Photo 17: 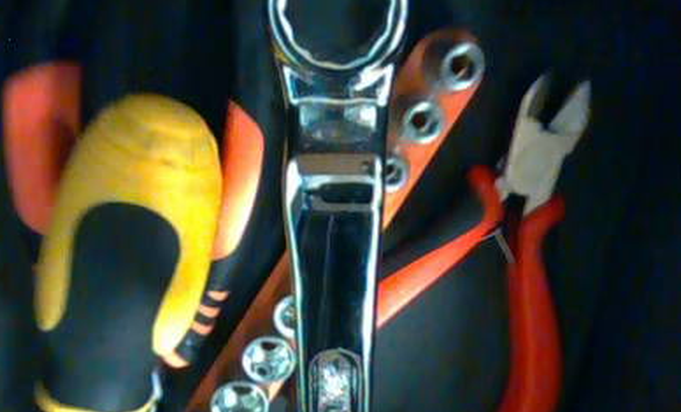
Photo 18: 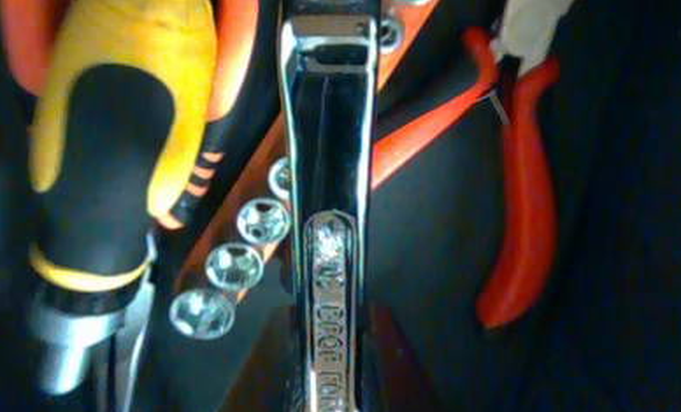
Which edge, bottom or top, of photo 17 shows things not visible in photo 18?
top

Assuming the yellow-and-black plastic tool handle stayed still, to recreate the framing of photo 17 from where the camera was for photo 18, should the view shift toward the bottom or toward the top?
toward the top

